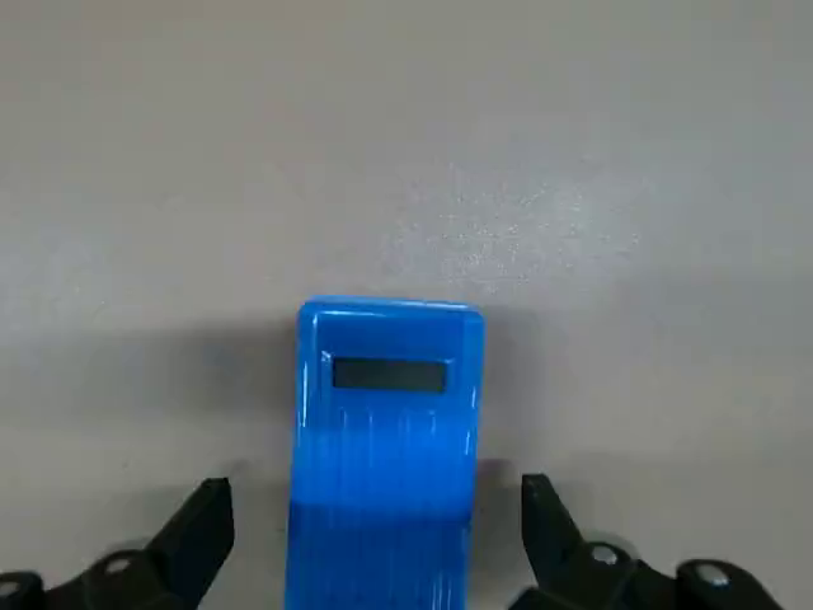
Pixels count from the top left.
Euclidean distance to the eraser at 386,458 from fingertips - 2.9 cm
